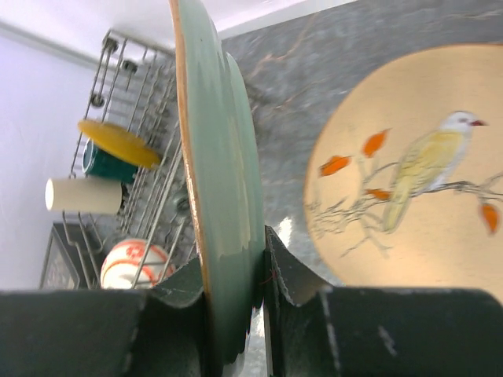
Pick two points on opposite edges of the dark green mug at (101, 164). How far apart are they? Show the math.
Actual span ≈ 10.6 cm
Endpoints: (83, 154), (131, 182)
Span in the image = √((131 − 83)² + (182 − 154)²) = 56 px
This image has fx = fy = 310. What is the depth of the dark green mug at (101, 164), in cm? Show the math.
Depth = focal length × actual span ÷ span in the image = 310 × 10.6 ÷ 56 = 58.7 cm
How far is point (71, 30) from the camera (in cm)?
68.7
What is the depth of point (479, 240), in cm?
20.2
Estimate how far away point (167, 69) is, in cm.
60.8
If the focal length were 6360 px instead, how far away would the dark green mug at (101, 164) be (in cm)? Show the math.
Depth = focal length × actual span ÷ span in the image = 6360 × 10.6 ÷ 56 = 1203.9 cm
